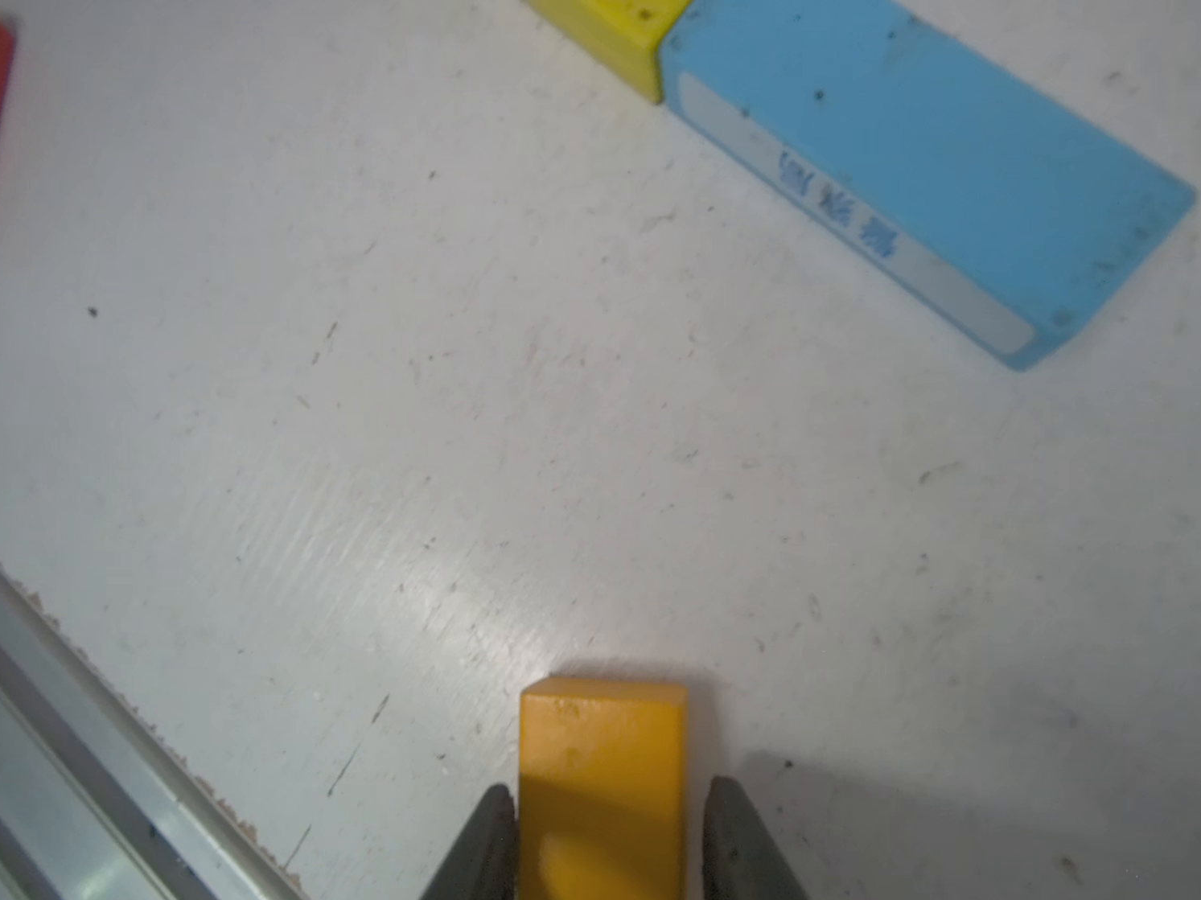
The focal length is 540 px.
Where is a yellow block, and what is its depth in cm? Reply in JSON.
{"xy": [600, 752], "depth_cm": 8.1}
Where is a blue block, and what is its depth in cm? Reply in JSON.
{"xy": [1007, 209], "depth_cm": 8.3}
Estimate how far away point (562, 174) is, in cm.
11.6
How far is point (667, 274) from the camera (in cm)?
10.8
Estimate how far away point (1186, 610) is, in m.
0.083
